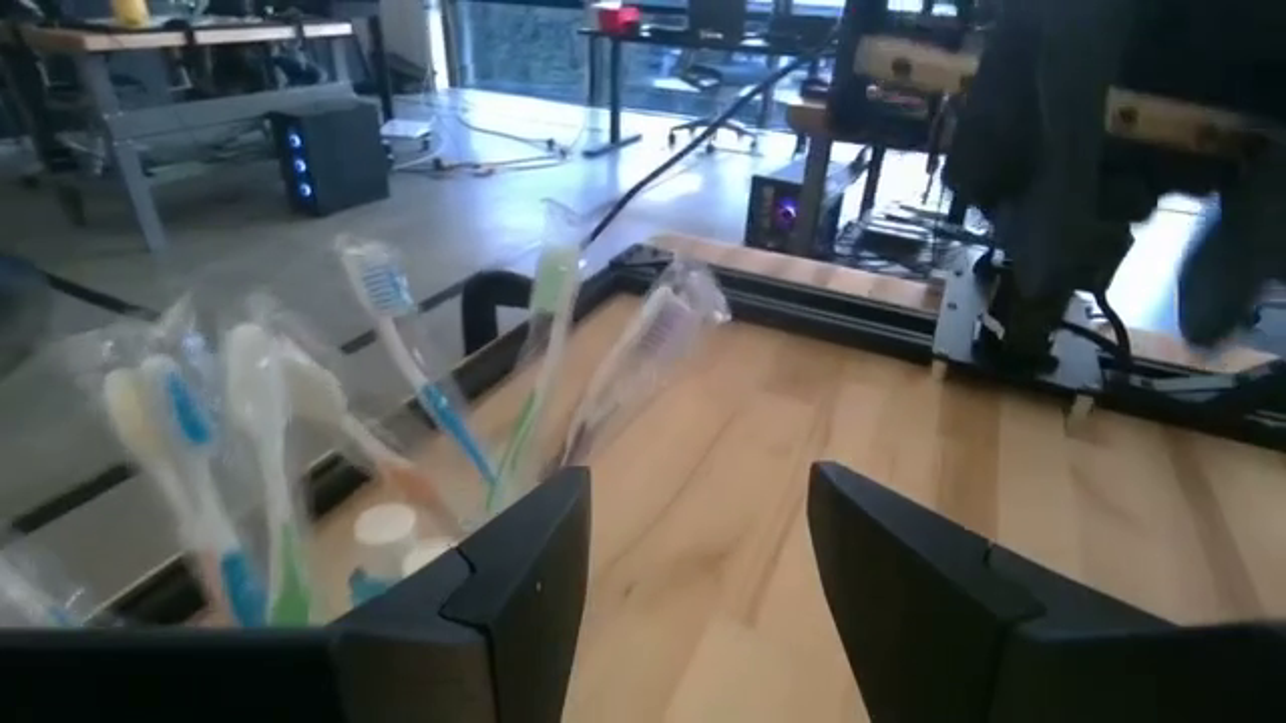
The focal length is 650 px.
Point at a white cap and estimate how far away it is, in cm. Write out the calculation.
Position in the image: (386, 523)
Edge pixels: (356, 541), (414, 541)
Size in pixels = 414 − 356 = 58 px
Physical size ≈ 2.1 cm
Depth = focal length × physical size / size in pixels = 650 × 2.1 / 58 = 23.5 cm
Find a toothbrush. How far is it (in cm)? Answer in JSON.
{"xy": [372, 268], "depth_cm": 25.6}
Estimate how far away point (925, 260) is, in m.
2.389
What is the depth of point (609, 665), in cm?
30.2
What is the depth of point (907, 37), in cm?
19.0
